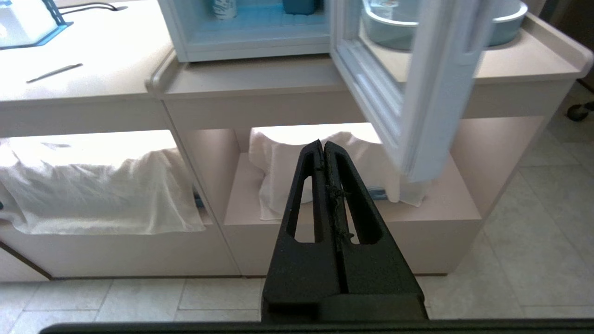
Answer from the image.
**Question:** How far into the scene is the surface at (144, 318), counting from the camera? I need it in m. A rough figure will do. Just the number.
**Answer:** 1.19

**Question:** Which object lies further away from the lens, the surface at (35, 160) or the surface at (140, 264)?
**Answer:** surface at (140, 264)

**Question:** What's the z-distance of the surface at (443, 286) from the camera? I need it in m. A rough figure will do. Just the number.
**Answer:** 1.22

